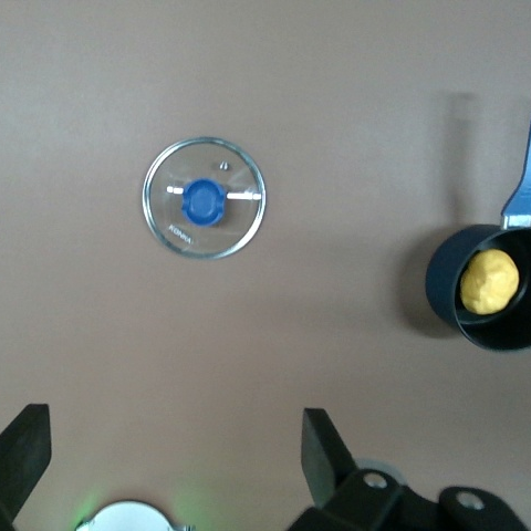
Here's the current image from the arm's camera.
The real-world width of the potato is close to 0.072 m.
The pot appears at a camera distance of 0.562 m.
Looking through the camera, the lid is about 0.558 m away.
